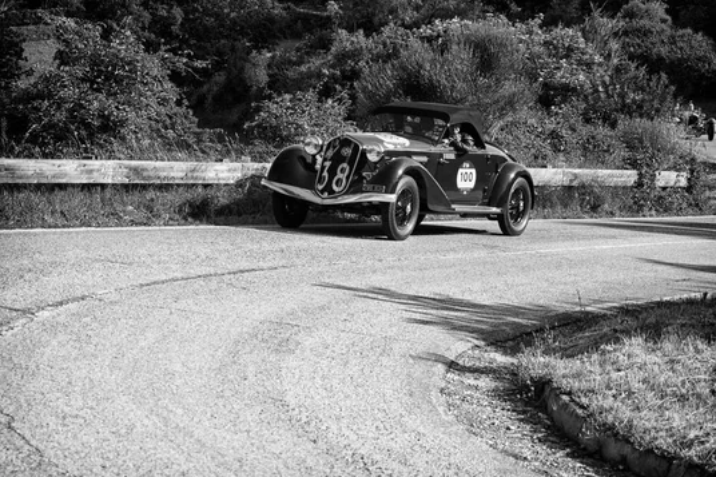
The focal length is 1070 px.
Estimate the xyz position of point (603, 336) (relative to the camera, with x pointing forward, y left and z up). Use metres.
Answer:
(7.93, -1.81, -0.72)

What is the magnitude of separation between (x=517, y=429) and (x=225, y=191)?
32.0 ft

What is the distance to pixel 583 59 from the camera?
3259cm

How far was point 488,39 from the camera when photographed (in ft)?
96.4

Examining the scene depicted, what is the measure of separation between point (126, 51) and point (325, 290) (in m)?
8.95

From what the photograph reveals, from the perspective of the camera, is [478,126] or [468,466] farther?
[478,126]

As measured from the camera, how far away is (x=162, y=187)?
47.5 feet

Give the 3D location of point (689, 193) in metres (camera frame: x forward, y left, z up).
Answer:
(24.26, -7.51, 1.03)

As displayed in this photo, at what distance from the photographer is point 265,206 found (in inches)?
607

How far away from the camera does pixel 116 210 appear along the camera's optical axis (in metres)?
13.6

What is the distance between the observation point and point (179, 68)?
19818 mm

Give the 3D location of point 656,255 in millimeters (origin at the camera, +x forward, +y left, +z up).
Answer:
(14238, -3964, -230)

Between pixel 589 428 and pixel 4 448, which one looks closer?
pixel 4 448

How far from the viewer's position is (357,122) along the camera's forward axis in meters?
21.1

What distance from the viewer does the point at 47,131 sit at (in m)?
15.6

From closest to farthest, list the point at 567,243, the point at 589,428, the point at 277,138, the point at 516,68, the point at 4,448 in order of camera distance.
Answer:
1. the point at 4,448
2. the point at 589,428
3. the point at 567,243
4. the point at 277,138
5. the point at 516,68

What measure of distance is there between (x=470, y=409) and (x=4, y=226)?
7.67m

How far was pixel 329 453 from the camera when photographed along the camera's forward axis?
4988mm

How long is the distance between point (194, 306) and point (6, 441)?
3.43m

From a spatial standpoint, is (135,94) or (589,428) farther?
(135,94)

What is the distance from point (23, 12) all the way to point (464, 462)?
63.0 feet

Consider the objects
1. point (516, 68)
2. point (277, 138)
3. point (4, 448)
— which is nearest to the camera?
point (4, 448)

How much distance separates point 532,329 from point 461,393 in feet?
7.80
